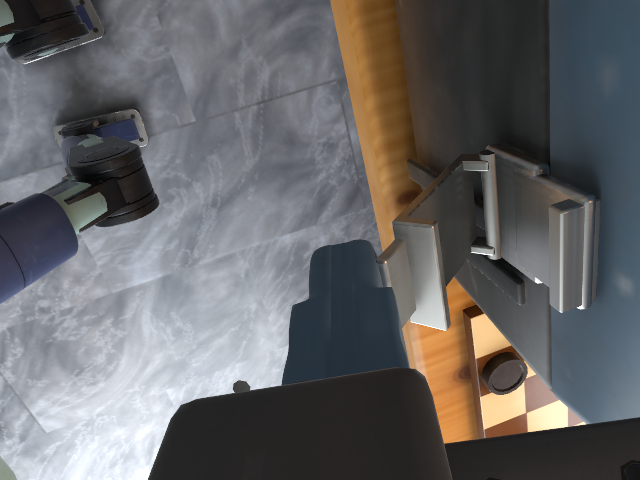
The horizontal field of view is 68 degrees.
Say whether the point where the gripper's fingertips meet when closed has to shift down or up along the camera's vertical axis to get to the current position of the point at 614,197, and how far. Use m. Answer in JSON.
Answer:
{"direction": "up", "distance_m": 0.024}

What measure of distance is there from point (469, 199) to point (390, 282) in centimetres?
6.2

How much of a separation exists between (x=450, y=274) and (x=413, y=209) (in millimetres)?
41

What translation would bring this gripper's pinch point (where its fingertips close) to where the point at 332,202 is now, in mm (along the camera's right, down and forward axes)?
(19, -100, 941)

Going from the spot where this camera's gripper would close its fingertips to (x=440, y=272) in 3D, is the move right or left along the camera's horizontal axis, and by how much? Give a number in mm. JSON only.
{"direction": "right", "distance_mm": 27}

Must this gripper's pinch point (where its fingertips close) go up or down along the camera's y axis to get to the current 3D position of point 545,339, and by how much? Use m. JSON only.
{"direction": "down", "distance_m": 0.026}

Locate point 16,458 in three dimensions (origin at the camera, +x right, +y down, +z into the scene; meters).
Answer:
(-0.758, 0.545, 1.175)

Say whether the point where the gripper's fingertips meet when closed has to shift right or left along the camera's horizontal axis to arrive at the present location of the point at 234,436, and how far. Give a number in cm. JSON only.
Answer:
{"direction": "left", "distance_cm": 1.9}

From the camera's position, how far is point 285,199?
106.7cm

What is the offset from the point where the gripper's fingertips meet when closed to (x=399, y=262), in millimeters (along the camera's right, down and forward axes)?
(14, -6, -14)

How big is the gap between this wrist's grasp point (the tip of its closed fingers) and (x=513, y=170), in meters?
0.066

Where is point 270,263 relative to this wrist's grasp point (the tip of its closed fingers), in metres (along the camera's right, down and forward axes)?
(-0.128, 0.043, 0.967)

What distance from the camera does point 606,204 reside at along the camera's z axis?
13.1 centimetres

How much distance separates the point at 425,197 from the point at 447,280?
0.038 metres

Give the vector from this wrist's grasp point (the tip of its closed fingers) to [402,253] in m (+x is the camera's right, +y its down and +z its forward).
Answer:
(0.016, -0.009, -0.013)

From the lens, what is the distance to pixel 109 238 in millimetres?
1007

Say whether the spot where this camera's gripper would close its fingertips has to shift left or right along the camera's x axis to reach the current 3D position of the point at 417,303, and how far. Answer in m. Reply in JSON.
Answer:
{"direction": "right", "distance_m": 0.022}

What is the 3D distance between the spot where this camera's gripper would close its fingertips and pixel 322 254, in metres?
0.017

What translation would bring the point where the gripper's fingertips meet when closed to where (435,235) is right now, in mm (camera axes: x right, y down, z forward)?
(24, -14, -19)

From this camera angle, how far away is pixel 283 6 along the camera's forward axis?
0.906 m
